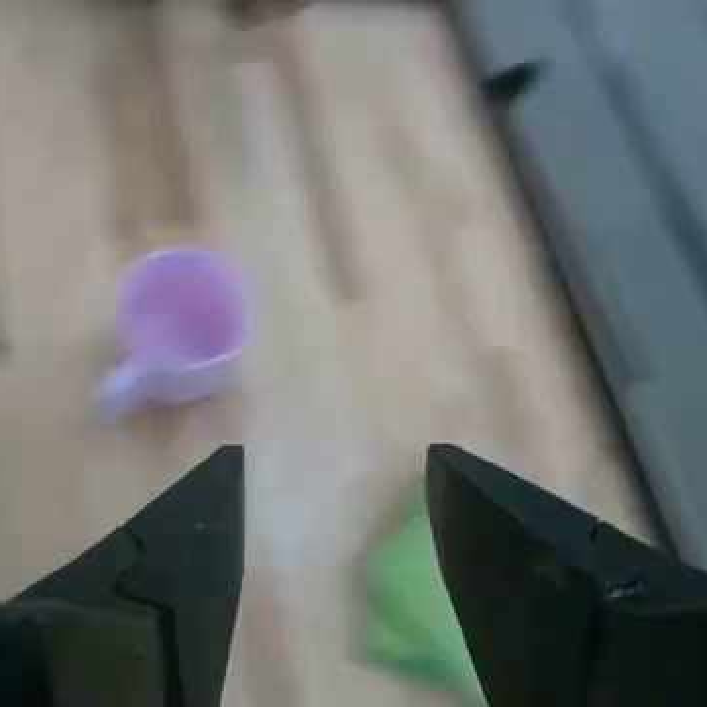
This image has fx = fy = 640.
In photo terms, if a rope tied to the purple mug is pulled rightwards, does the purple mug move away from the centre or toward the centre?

Toward the centre.

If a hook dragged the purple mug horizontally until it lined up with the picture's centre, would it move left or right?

Right.

